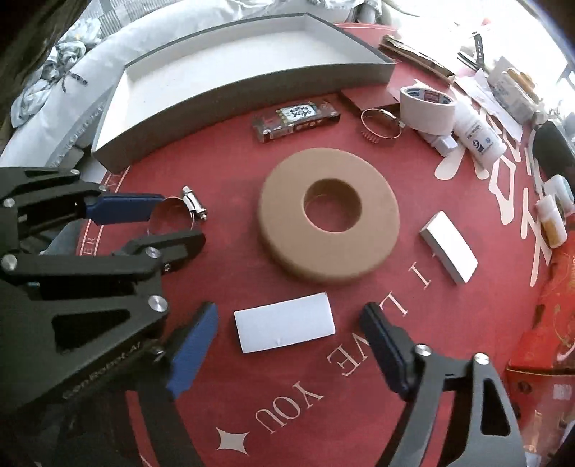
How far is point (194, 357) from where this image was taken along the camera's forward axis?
0.256 ft

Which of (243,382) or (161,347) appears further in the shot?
(243,382)

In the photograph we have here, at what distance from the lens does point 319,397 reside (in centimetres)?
10.4

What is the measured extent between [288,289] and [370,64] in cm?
20.6

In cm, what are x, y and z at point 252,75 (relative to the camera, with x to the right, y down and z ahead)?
(-3.8, -17.4, 17.5)

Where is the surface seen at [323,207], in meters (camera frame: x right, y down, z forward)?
(0.021, -0.024, 0.136)

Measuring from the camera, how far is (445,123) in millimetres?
128

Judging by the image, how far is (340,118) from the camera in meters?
0.159

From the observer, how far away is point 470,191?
0.144 metres

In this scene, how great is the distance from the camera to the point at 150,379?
51 mm

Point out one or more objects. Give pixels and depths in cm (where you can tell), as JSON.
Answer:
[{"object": "dark printed box", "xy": [297, 117], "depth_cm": 14.6}, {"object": "white block", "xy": [286, 328], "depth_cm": 10.7}, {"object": "white bottle", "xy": [480, 138]}]

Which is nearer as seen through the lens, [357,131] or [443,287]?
[443,287]

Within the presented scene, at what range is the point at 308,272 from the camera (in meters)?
0.110

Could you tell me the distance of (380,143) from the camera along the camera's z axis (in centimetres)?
15.0

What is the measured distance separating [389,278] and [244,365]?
99mm

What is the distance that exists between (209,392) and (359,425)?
3.68 inches

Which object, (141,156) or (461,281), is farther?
(141,156)

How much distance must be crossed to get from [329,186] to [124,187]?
161 millimetres
